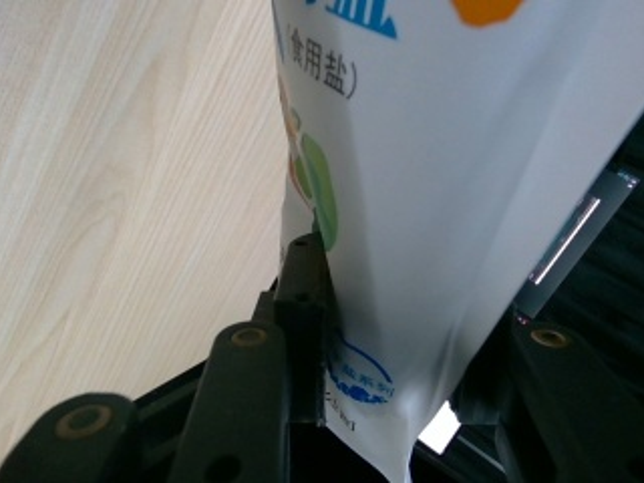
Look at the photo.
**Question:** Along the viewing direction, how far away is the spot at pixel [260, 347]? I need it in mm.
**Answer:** 69

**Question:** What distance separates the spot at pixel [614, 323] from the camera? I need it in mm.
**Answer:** 1494

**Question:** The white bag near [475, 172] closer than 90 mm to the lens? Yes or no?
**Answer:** yes

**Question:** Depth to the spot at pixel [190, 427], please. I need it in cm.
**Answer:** 5.4

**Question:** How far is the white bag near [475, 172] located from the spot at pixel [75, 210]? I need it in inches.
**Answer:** 8.6

